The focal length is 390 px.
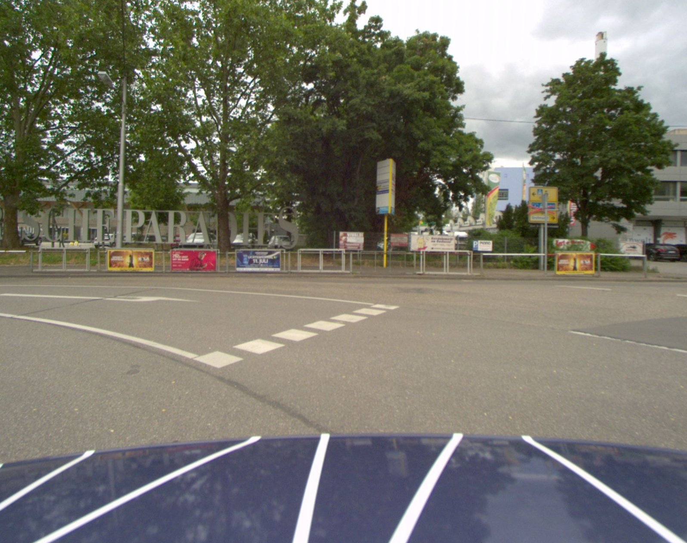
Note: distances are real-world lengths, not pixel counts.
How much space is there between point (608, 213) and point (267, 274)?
19.5 meters

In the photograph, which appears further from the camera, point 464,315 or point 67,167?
point 67,167

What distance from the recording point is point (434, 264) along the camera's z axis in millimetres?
19536

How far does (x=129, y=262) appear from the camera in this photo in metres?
15.6

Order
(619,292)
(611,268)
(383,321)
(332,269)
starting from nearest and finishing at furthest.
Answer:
(383,321)
(619,292)
(332,269)
(611,268)

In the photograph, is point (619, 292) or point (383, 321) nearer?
point (383, 321)

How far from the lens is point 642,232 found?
4325cm

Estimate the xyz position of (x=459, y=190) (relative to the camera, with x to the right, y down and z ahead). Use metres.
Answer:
(6.55, -4.62, 22.35)

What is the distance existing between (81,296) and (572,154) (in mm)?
24025

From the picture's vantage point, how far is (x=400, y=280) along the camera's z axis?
1564cm

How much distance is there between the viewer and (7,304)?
8.45m

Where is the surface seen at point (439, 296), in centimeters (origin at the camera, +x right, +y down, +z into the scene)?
(252, 64, 1069)

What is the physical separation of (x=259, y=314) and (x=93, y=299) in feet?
15.0

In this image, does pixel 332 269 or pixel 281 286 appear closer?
pixel 281 286

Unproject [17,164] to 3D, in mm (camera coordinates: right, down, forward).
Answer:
(-16640, -5439, 18830)

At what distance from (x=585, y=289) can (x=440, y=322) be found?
8.59 meters

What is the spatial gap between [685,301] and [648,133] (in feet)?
39.7

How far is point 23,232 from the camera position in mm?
22812

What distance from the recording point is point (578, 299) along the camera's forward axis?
10.8m

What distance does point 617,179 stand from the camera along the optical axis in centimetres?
2003

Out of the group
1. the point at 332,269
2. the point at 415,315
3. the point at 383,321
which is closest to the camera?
the point at 383,321

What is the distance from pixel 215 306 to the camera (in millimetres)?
8683

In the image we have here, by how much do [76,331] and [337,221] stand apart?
1526 centimetres
